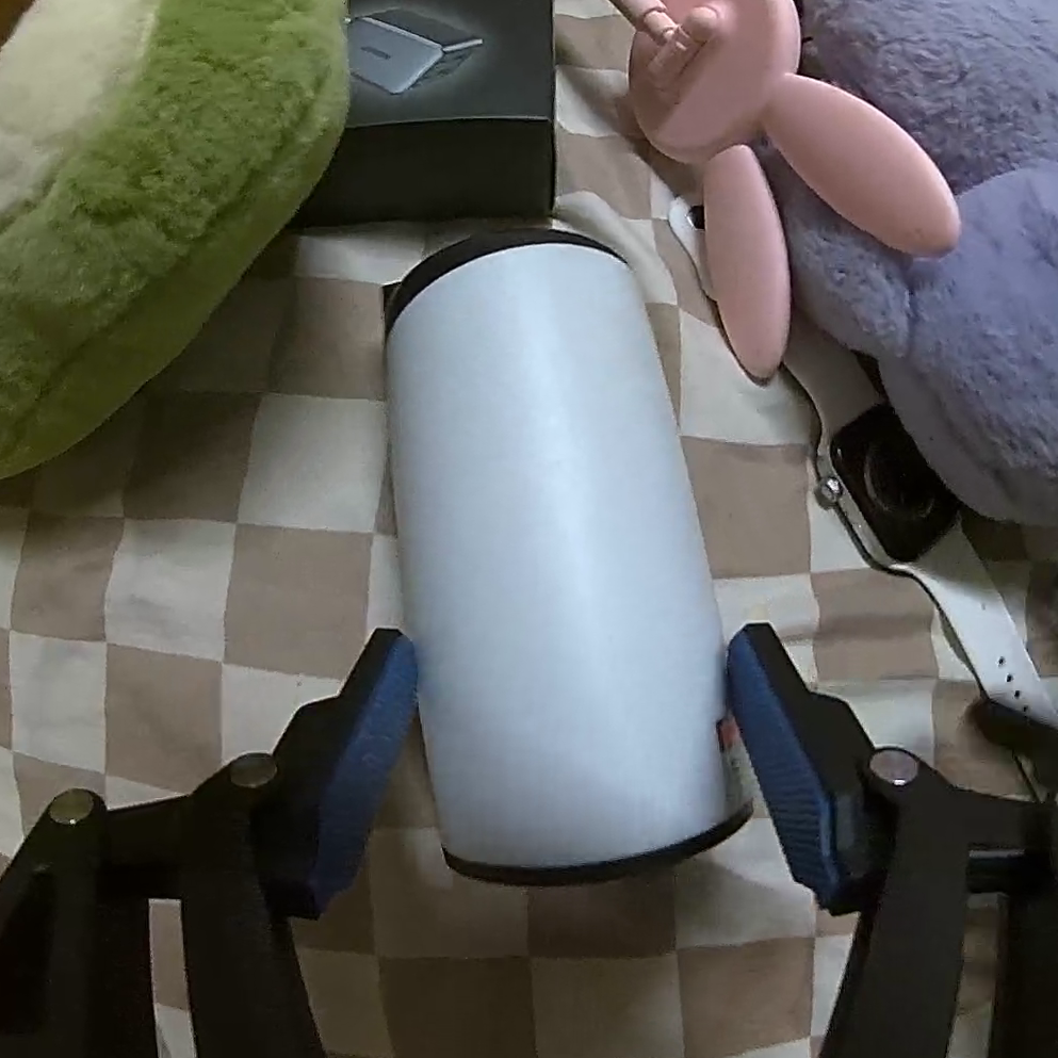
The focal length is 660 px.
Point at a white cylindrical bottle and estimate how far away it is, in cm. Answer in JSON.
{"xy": [552, 555], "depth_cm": 11.4}
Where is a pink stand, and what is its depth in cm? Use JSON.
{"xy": [680, 54], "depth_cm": 16.4}
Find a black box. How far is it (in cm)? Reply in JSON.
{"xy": [445, 86], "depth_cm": 15.3}
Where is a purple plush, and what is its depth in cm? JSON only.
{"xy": [1031, 257], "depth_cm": 11.0}
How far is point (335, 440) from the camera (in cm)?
16.7
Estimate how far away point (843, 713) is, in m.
0.089
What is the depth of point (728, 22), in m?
0.152
